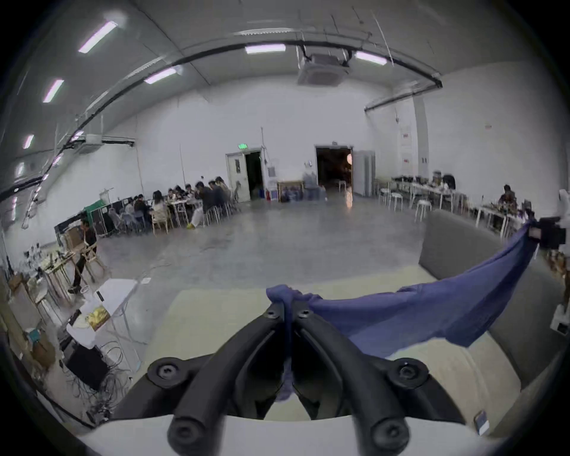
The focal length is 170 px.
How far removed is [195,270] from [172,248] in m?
1.349

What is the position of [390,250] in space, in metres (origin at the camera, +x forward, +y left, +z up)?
(2.325, -1.660, -0.350)

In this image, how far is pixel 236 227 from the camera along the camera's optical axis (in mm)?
3934

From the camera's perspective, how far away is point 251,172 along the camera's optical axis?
636.0cm

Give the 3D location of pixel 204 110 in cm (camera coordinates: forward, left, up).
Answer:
(507.9, 318.1, 461.4)

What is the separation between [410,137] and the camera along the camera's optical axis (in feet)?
16.941

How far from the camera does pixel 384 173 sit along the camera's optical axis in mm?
6503

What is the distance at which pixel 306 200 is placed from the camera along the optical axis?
603.0 centimetres

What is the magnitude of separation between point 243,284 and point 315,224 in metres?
2.245

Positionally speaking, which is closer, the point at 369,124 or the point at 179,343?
the point at 179,343

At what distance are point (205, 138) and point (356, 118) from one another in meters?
6.120

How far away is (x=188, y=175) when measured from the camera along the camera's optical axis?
5939 mm

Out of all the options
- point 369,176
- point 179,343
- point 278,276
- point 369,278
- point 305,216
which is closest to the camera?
point 179,343

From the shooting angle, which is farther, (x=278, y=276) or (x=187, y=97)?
(x=187, y=97)

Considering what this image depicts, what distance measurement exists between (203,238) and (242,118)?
4802 mm

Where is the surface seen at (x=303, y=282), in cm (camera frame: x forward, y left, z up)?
(191.3, -21.8, -63.4)

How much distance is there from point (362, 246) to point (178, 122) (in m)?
7.679

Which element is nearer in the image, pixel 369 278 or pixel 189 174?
pixel 369 278

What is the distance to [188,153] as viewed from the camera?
5.615 m

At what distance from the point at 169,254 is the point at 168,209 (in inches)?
83.63

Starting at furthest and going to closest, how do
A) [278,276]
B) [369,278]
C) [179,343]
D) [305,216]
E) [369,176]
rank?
[369,176], [305,216], [278,276], [369,278], [179,343]

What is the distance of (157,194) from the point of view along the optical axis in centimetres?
396.1

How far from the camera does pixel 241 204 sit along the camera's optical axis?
6470mm
